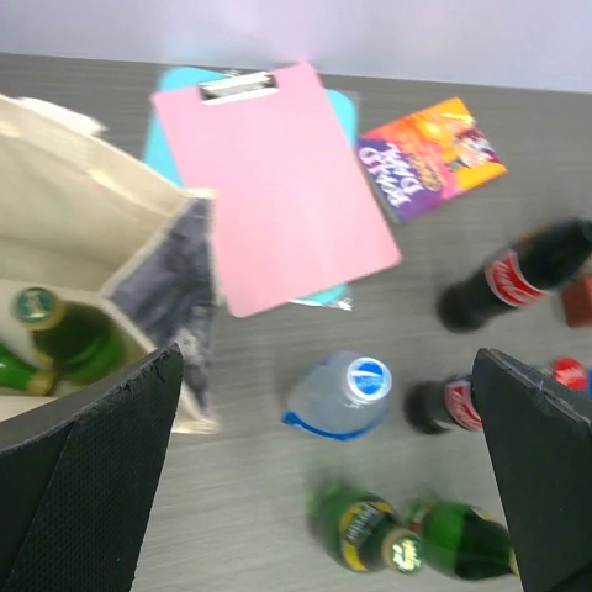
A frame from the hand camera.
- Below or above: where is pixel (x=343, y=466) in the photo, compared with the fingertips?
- Below.
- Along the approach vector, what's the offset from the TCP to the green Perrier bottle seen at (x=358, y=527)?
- 2.4 centimetres.
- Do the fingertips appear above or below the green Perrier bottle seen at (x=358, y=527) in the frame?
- Above.
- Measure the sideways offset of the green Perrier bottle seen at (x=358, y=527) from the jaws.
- 1.5 centimetres to the right.
